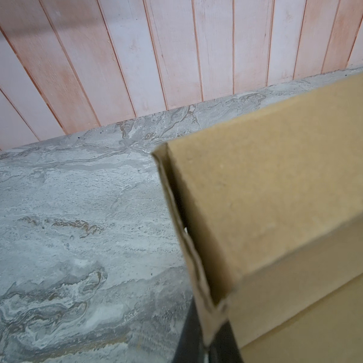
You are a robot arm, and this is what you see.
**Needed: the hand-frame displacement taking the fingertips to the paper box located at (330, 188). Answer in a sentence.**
The move is 0.034 meters to the right, 0.063 meters up and 0.013 meters back.

